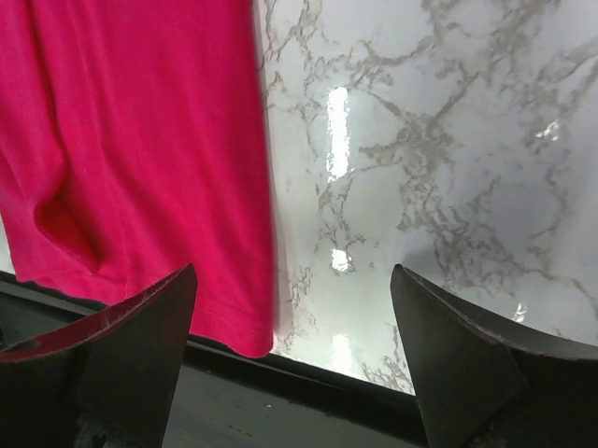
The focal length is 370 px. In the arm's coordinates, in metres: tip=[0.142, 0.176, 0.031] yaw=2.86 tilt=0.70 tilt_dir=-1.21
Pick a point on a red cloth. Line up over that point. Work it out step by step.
Red cloth: at (134, 159)
Where the gripper would land: (315, 255)
Error right in the picture ≈ -0.106 m
Error up in the picture ≈ 0.039 m
Picture right, in the arm's axes = (cos(yaw), sin(yaw)) = (cos(2.86), sin(2.86)) = (-0.961, 0.278)
Picture up, in the arm's axes = (-sin(yaw), cos(yaw)) = (-0.278, -0.961)
Move = error right * picture right + error up * picture up = -0.106 * (-0.961, 0.278) + 0.039 * (-0.278, -0.961) = (0.091, -0.067) m
New position = tip + move = (0.142, 0.176) + (0.091, -0.067) = (0.233, 0.109) m
Length of the move = sqrt(0.091^2 + (-0.067)^2) = 0.113 m
Lined up before moving (within 0.02 m)? 0.113 >= 0.02, so no
